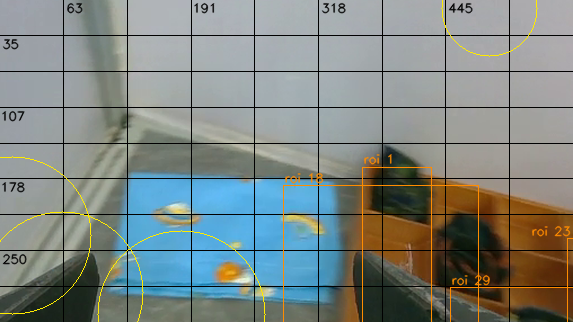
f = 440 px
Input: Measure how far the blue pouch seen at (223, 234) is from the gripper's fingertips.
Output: 41.2 centimetres
